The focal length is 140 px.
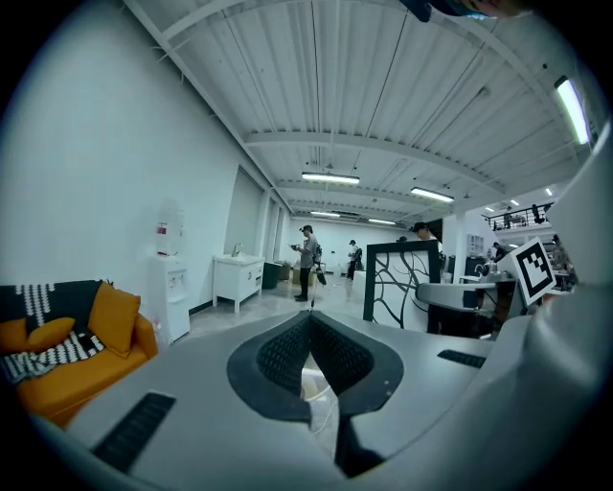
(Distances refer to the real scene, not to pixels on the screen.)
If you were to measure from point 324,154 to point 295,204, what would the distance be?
273.3cm

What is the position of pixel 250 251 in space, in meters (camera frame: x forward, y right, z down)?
(3.626, -1.492, 0.259)

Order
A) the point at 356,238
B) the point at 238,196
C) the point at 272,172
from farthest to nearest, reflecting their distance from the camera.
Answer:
the point at 356,238 → the point at 272,172 → the point at 238,196

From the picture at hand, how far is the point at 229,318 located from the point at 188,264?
36.58 inches

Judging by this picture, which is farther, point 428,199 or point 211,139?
point 428,199

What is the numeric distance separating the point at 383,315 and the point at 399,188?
4245 mm

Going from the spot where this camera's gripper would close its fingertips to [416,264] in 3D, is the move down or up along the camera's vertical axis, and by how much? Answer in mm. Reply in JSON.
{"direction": "up", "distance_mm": 21}

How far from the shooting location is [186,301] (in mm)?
1215

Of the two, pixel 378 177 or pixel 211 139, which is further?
pixel 378 177

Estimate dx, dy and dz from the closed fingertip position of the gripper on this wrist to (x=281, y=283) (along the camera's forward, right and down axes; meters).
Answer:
(3.989, -0.785, 1.161)

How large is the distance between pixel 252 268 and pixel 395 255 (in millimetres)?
2537

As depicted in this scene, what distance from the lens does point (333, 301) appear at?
3094 mm

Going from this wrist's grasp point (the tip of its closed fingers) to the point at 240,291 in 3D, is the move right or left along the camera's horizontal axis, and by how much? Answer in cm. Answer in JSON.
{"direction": "left", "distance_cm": 104.3}

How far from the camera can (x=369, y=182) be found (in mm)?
3425

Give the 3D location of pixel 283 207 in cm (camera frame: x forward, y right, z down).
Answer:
(525.7, -88.1, -126.9)

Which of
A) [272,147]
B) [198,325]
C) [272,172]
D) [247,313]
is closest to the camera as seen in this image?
[198,325]

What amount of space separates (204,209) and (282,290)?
2532 millimetres

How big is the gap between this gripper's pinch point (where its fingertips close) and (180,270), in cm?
166.6

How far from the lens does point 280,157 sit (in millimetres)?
2822

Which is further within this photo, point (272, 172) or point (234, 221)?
point (272, 172)

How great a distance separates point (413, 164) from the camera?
7.483ft

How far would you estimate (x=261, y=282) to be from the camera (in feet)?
9.505

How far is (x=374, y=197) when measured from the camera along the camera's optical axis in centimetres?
377.0

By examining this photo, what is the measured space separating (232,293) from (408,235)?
20.008ft

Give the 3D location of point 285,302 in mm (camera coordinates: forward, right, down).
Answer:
(2744, -435, 1211)

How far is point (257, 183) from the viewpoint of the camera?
3.434 metres

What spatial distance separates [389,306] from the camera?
183mm
